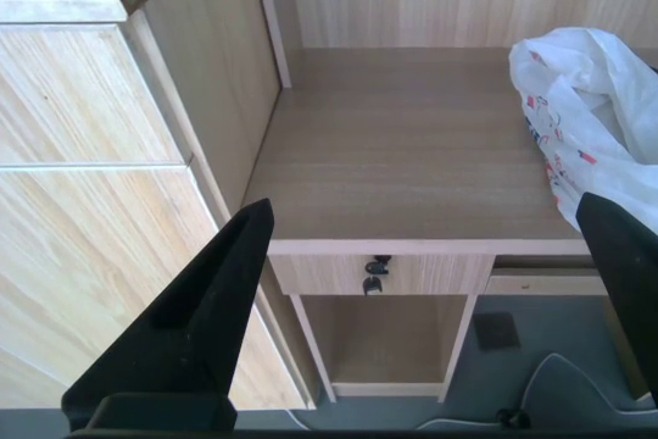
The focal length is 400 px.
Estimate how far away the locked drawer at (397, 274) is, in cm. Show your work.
True size ≈ 28.5 cm
Opposite edges: (277, 274), (489, 274)
Apparent size = 489 - 277 = 212 px
Depth = focal length * true size / apparent size = 400 * 28.5 / 212 = 53.8 cm
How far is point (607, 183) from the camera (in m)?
0.416
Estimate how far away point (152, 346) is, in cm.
7.7
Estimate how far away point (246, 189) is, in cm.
51.0
